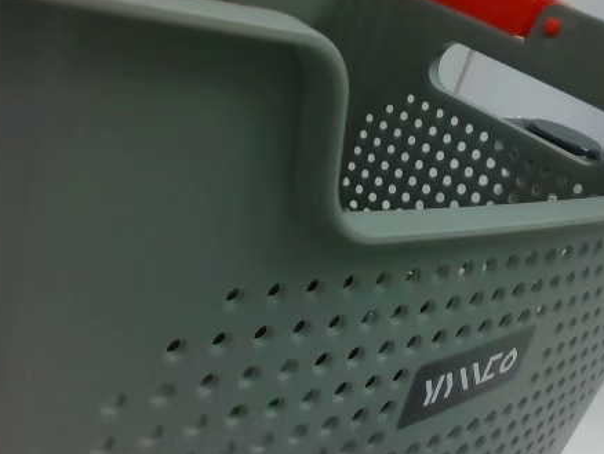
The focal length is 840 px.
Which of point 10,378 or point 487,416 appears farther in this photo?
point 487,416

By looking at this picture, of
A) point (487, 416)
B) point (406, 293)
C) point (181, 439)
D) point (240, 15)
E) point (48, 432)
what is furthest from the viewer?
point (487, 416)

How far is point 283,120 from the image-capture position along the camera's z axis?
0.14 meters

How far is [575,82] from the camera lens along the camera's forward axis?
39.8cm

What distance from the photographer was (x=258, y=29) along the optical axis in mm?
122

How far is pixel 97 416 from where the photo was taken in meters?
0.15

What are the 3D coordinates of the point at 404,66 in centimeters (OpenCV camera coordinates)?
(5.6, -8.8, 46.2)

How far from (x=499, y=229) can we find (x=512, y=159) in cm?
24.7

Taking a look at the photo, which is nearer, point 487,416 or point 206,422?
point 206,422

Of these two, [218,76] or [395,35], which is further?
[395,35]

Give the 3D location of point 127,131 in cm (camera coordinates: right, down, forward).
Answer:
(-2.6, -1.4, 12.6)

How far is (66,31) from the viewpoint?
0.370 feet

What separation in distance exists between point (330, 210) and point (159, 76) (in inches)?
1.69

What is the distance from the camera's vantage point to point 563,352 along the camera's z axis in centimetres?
28.6

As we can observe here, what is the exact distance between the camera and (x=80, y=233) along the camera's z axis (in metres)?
0.13

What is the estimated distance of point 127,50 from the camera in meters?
0.12

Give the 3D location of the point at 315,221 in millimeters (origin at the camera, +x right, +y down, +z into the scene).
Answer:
(2, -1, 156)

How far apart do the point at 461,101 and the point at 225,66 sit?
1.100 feet

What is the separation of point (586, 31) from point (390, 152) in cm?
12.6

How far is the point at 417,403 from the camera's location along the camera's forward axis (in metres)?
0.23

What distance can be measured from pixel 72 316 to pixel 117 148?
1.20 inches

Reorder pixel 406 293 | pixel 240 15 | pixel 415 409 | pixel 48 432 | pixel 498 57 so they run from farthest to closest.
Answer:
pixel 498 57
pixel 415 409
pixel 406 293
pixel 48 432
pixel 240 15

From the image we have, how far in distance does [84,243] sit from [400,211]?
0.07 m
